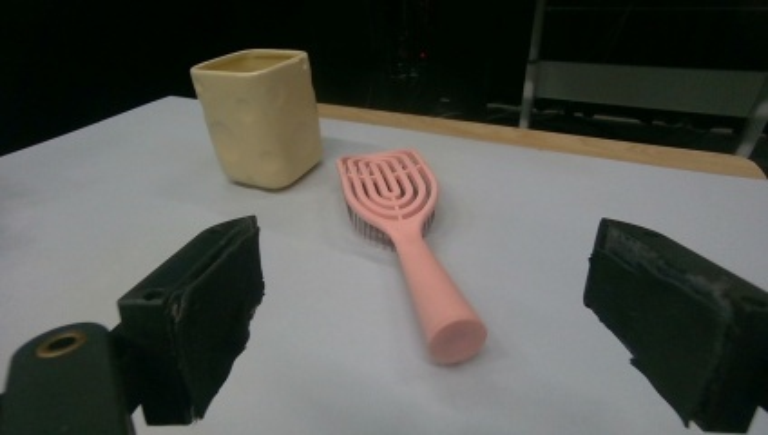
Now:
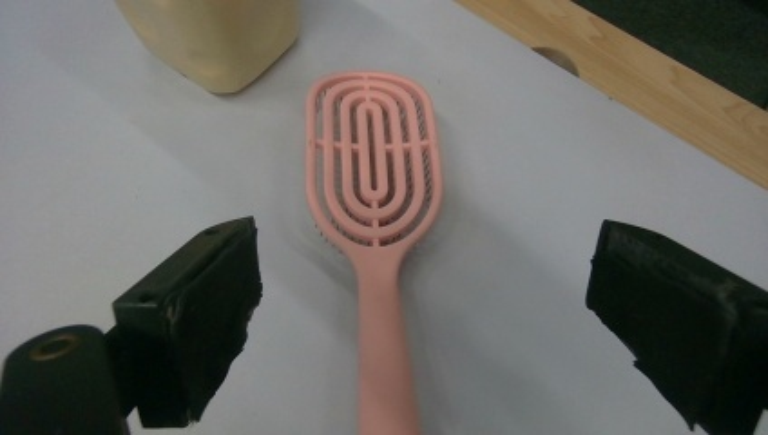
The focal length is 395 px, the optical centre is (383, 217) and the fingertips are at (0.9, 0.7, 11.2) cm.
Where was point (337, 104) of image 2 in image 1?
[356, 163]
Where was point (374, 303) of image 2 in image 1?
[409, 246]
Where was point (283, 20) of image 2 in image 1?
[313, 141]
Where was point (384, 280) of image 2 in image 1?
[413, 234]
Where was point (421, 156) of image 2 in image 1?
[418, 172]
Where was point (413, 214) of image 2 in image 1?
[422, 197]
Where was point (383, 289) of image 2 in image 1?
[414, 238]
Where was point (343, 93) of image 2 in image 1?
[359, 159]
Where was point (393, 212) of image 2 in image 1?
[408, 200]
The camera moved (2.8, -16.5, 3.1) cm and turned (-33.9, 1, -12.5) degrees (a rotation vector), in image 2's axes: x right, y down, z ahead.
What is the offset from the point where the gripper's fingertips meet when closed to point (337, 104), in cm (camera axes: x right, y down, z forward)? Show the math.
In image 1: (356, 163)
Lens distortion: small
Corrected for the turn = (356, 163) rotated by (33.9, -1, 12.5) degrees = (387, -141)
Shift in y = -141 - 104 = -245 px
Pixels from centre = -141 - 217 = -358 px
Depth = (focal length * move down - pixels from centre * move ahead) / shift = (395 * (-16.5) - (-358) * 3.1) / (-245) = (-6517.5 - (-1109.8)) / (-245) = -5407.7 / (-245) = 22.1 cm
Right of the camera = (x - centre x) * depth / focal length = (337 - 383) * 22.1 / 395 = -2.6 cm
Down from the camera = (y - centre y) * depth / focal length = (104 - 217) * 22.1 / 395 = -6.3 cm
Offset = (right, down, depth) - fingertips = (-2.6, -6.3, 22.1) - (0.9, 0.7, 11.2) = (-3.5, -7.0, 10.9) cm
If I closed now, would that point be between the fingertips? no
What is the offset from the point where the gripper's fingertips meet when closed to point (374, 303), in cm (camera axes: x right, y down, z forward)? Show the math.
In image 1: (409, 246)
Lens distortion: small
Corrected for the turn = (409, 246) rotated by (33.9, -1, 12.5) degrees = (426, -1)
Shift in y = -1 - 303 = -304 px
Pixels from centre = -1 - 217 = -218 px
Depth = (focal length * move down - pixels from centre * move ahead) / shift = (395 * (-16.5) - (-218) * 3.1) / (-304) = (-6517.5 - (-675.8)) / (-304) = -5841.7 / (-304) = 19.2 cm
Right of the camera = (x - centre x) * depth / focal length = (374 - 383) * 19.2 / 395 = -0.4 cm
Down from the camera = (y - centre y) * depth / focal length = (303 - 217) * 19.2 / 395 = 4.2 cm
Offset = (right, down, depth) - fingertips = (-0.4, 4.2, 19.2) - (0.9, 0.7, 11.2) = (-1.3, 3.5, 8.0) cm
If I closed now, would that point be between the fingertips? no
